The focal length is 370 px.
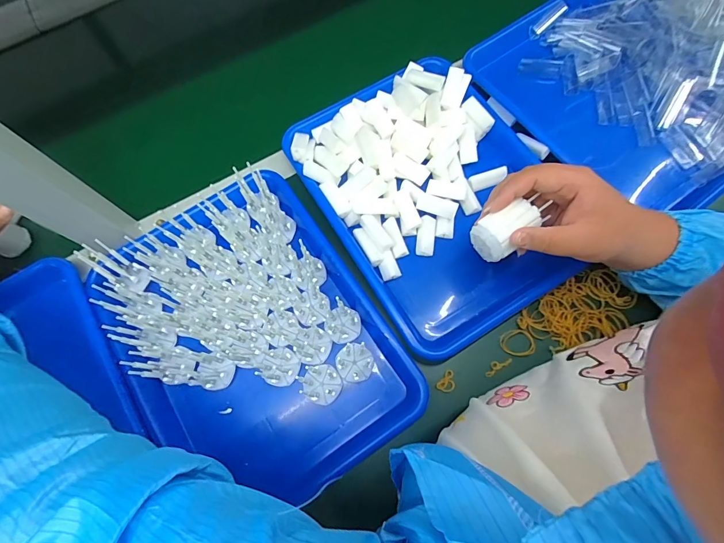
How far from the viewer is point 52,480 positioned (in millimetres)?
214

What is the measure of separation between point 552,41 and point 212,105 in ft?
1.703

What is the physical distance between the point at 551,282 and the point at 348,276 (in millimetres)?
218

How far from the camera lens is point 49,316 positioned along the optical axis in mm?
397

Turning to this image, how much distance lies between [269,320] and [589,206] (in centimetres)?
32.4

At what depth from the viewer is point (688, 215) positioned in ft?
1.137

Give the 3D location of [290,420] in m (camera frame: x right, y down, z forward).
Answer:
(-0.075, 0.157, 0.391)

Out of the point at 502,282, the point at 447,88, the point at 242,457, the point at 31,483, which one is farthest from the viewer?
the point at 447,88

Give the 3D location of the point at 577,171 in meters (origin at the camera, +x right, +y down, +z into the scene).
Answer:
(0.186, -0.087, 0.322)

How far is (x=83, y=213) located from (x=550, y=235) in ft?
1.421

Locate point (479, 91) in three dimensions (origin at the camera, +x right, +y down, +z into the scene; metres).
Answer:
(0.148, -0.227, 0.469)

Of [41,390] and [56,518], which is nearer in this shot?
[56,518]

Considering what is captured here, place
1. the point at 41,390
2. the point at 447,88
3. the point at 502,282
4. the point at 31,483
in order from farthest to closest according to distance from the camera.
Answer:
the point at 447,88 → the point at 502,282 → the point at 41,390 → the point at 31,483

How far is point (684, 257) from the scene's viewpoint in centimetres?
32.9

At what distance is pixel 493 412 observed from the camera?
0.295 metres

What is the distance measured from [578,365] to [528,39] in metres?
0.449

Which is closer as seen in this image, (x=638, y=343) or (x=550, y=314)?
(x=638, y=343)

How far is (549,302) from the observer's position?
407 mm

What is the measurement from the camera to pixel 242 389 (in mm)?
401

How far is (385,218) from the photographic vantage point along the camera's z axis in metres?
0.436

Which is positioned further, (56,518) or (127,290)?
(127,290)

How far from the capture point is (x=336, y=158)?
17.58 inches

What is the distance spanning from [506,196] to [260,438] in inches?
13.28
